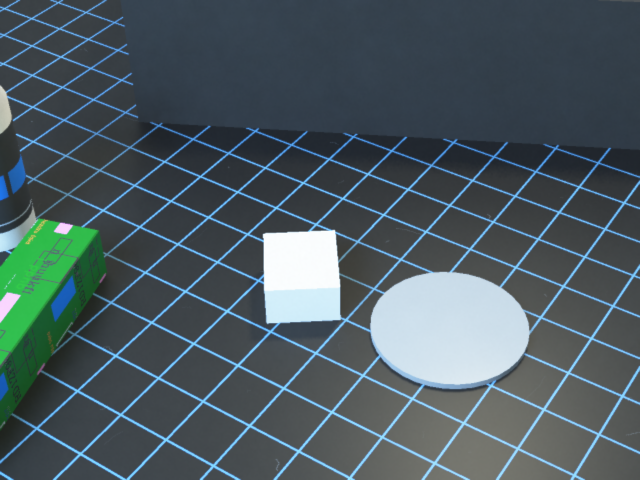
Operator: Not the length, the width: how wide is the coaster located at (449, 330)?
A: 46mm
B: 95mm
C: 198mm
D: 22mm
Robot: B: 95mm
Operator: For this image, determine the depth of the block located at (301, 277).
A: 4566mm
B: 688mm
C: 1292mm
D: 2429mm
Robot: B: 688mm
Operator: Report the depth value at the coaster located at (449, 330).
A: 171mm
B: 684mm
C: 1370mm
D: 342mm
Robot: B: 684mm
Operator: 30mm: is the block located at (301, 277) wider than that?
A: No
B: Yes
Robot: B: Yes
